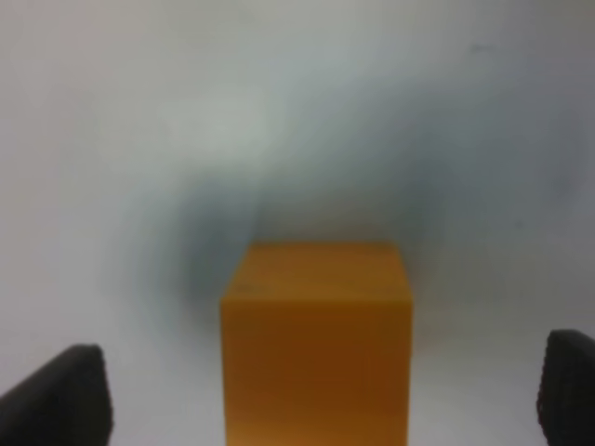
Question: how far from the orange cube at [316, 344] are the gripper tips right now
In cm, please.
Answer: 0.8 cm

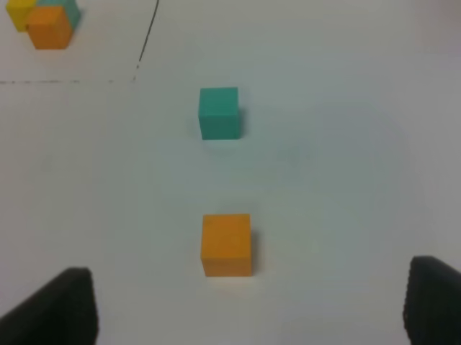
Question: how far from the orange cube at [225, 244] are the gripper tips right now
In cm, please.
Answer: 23.1 cm

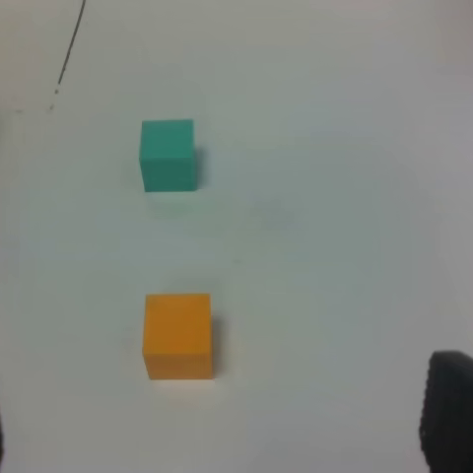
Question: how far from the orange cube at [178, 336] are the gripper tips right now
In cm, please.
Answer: 23.0 cm

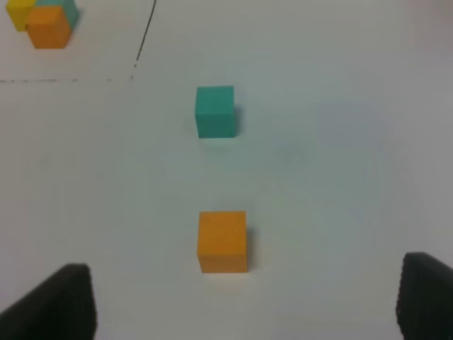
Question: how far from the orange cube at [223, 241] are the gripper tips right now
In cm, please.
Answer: 23.0 cm

